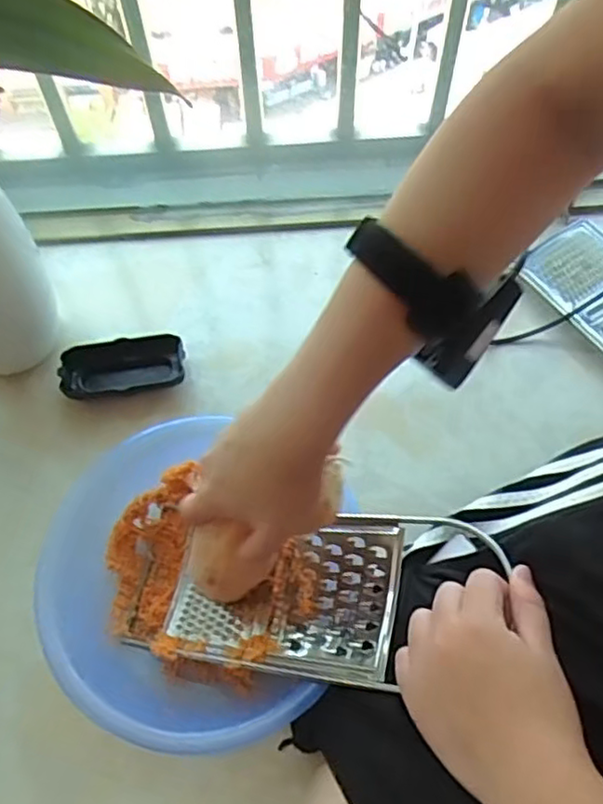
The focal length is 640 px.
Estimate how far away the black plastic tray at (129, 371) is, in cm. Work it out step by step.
Edge pixels: (57, 374), (185, 357)
Actual size ≈ 11.9 cm
Size in the image = sqrt((185 - 57)^2 + (374 - 357)^2) = 129 px
Distance = focal length * actual size / size in the image = 640 * 11.9 / 129 = 59.0 cm
